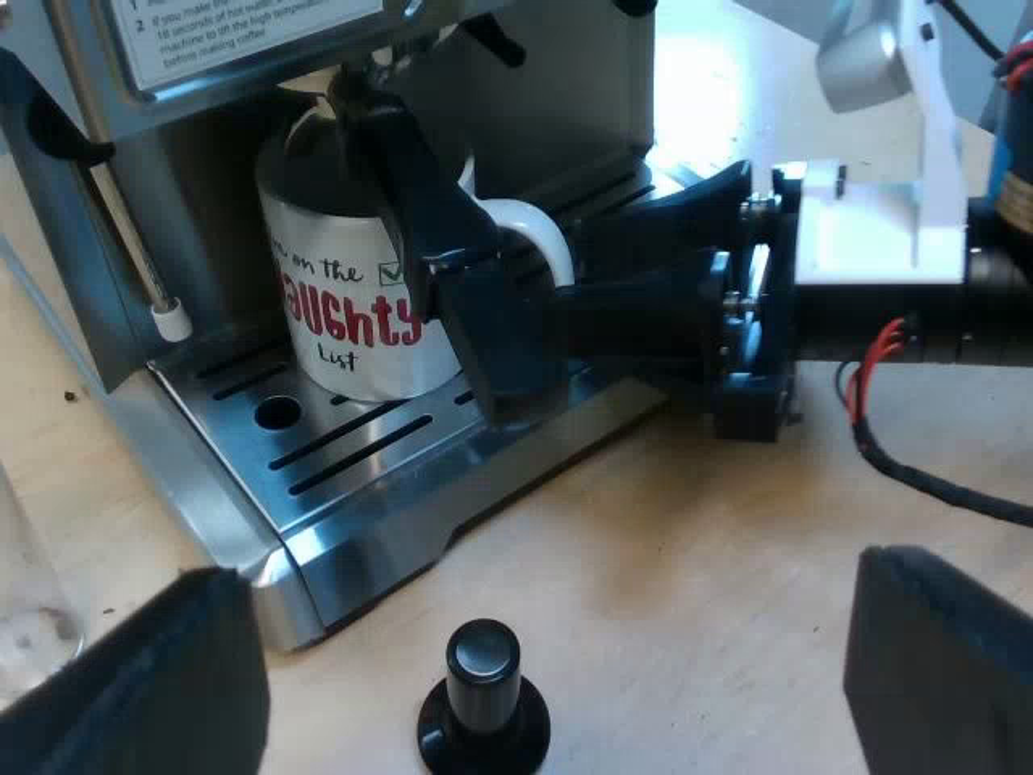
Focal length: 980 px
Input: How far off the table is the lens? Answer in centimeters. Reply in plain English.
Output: The camera is at 36 cm.
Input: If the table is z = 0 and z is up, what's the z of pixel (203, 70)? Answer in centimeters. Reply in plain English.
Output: It's 23 cm up.
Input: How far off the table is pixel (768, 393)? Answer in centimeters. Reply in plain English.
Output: It's 15 cm up.
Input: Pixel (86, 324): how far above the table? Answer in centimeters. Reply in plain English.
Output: Its height is 8 cm.
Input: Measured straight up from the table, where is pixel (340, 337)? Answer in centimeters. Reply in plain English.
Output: Its height is 9 cm.
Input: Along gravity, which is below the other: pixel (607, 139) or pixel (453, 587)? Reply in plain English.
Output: It's pixel (453, 587).
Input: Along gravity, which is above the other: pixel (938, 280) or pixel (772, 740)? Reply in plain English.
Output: Pixel (938, 280) is higher.
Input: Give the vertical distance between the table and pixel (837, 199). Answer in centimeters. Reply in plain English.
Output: It's 16 cm up.
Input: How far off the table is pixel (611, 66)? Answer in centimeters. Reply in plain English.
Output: It's 11 cm up.
